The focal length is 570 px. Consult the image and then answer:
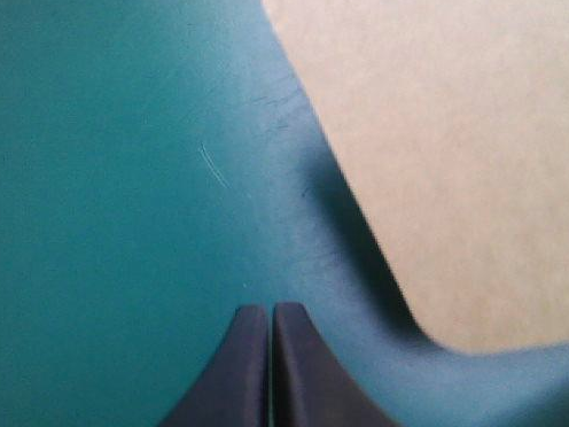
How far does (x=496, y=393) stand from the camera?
0.20 meters

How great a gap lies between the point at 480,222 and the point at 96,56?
166mm

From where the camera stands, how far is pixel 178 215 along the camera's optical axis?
0.721 ft

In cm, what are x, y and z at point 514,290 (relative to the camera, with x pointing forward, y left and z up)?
(20.6, -8.1, -2.7)

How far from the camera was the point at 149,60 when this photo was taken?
0.23 m

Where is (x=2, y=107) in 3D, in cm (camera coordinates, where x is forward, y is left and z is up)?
(23.3, 11.7, 4.4)

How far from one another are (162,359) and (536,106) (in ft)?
0.55

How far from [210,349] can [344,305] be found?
0.170 ft

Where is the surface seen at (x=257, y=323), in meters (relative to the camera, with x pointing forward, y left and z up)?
(0.106, 0.005, -0.020)

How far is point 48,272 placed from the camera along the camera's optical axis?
8.66 inches

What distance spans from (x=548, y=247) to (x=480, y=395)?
58 mm

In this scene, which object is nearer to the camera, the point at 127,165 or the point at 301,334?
the point at 301,334

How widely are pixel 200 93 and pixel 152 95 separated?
20 mm

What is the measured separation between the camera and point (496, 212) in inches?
8.31

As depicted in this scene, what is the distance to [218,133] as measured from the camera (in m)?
0.22

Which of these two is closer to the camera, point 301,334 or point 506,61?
point 301,334

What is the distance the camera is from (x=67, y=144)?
22.8 centimetres

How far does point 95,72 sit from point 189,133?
0.161 feet

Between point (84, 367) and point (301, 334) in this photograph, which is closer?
point (301, 334)

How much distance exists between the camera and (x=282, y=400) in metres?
0.09

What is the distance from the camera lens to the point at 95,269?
0.22 meters
